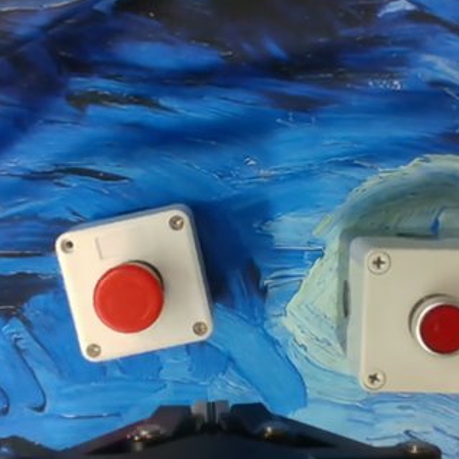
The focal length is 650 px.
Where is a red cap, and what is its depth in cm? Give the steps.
Location: (129, 287)
Opposite edges: (94, 297), (163, 297)
Apparent size = 163 − 94 = 69 px
Actual size ≈ 3.3 cm
Distance from the camera = focal length × actual size / apparent size = 650 × 3.3 / 69 = 31.1 cm
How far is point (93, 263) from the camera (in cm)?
34.2
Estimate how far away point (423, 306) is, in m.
0.318
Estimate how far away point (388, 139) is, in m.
0.394
